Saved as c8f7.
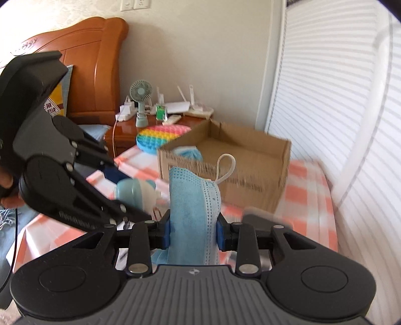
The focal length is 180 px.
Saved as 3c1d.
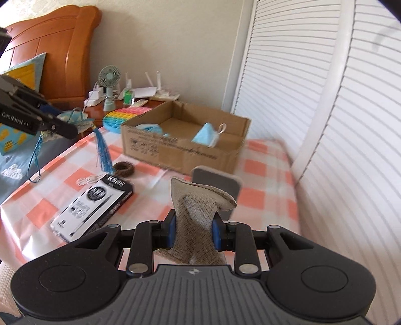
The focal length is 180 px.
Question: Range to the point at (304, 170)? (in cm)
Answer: 42.1 cm

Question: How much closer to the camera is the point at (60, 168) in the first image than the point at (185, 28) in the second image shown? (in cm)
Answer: 69.7 cm

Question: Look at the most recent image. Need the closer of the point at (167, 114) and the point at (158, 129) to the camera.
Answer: the point at (158, 129)

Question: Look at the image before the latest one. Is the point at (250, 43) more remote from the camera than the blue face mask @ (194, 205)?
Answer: yes

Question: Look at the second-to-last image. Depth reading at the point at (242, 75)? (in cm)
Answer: 93.7 cm

